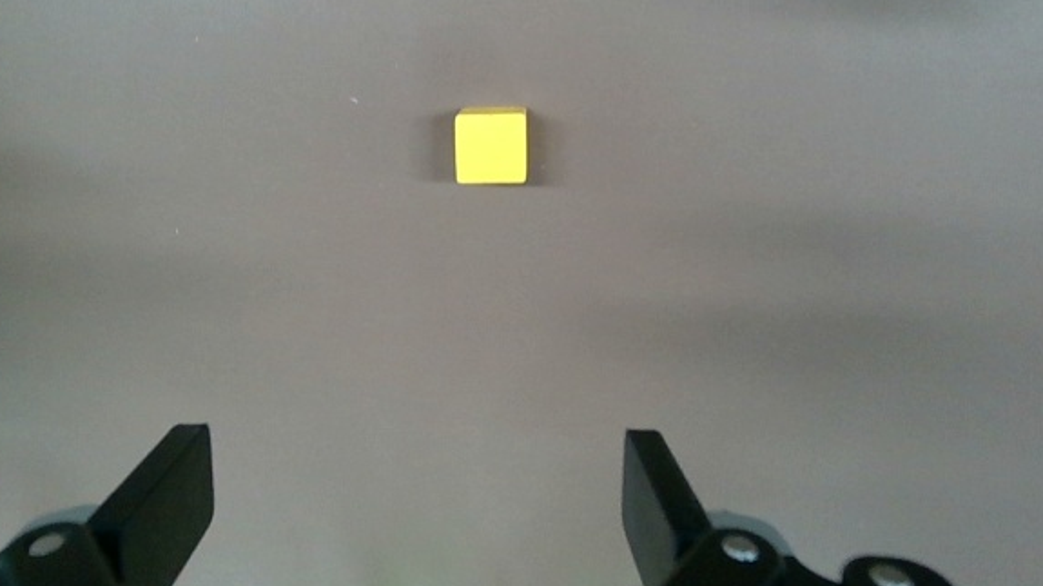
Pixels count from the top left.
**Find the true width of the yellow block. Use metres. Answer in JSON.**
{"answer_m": 0.053}

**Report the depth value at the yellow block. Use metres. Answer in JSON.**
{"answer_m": 0.490}

